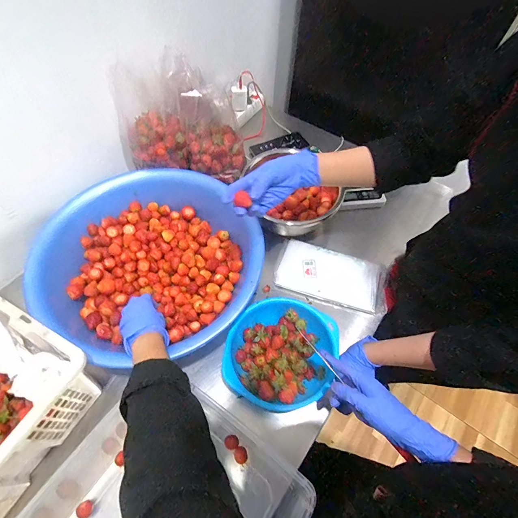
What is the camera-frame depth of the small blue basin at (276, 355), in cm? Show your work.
Opposite edges: (222, 353), (339, 353)
Physical span parallel to the image plane ~ 21.0 cm
Span in the image = 339 - 222 = 117 px
Focal length ~ 310 px
Depth = focal length * physical span / span in the image = 310 * 21.0 / 117 = 55.6 cm
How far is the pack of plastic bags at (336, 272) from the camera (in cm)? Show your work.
Opposite edges: (278, 263), (383, 294)
Physical span parallel to the image plane ~ 24.0 cm
Span in the image = sqrt((383 - 278)**2 + (294 - 263)**2) = 109 px
Depth = focal length * physical span / span in the image = 310 * 24.0 / 109 = 68.3 cm
